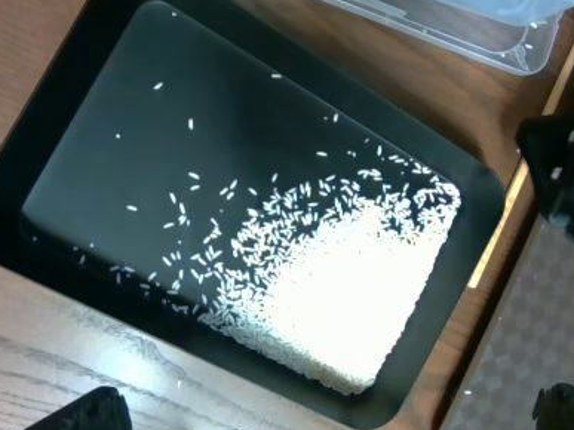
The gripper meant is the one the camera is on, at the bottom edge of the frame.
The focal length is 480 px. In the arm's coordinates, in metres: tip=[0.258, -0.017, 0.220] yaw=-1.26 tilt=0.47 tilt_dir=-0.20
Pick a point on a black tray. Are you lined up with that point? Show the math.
Black tray: pixel (18, 239)
Going straight down, the gripper lands at: (243, 274)
Error right in the image ~ -0.133 m
Error up in the image ~ 0.023 m
Image right, in the arm's axes = (cos(yaw), sin(yaw)) = (cos(-1.26), sin(-1.26)) = (0.306, -0.952)
Image up, in the arm's axes = (-sin(yaw), cos(yaw)) = (0.952, 0.306)
Move = error right * image right + error up * image up = -0.133 * (0.306, -0.952) + 0.023 * (0.952, 0.306) = (-0.019, 0.134) m
Goal = tip + move = (0.258, -0.017) + (-0.019, 0.134) = (0.239, 0.117) m
Distance to move = sqrt((-0.019)**2 + 0.134**2) = 0.135 m
Lined up (within 0.02 m)? 0.135 >= 0.02, so no
